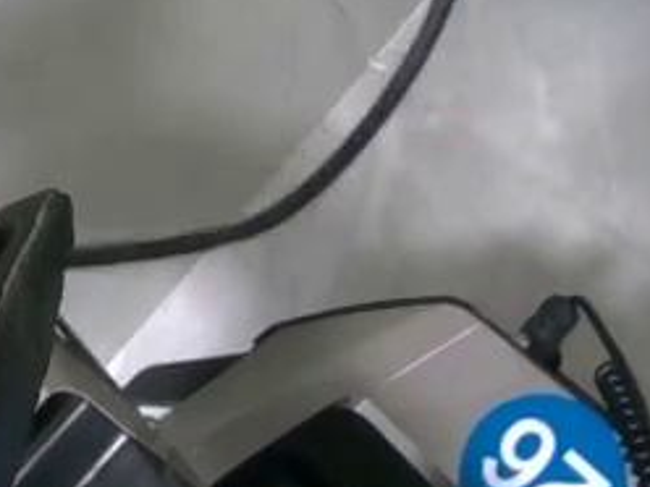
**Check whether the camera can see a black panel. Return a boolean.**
True

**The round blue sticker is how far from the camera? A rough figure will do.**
0.50 meters

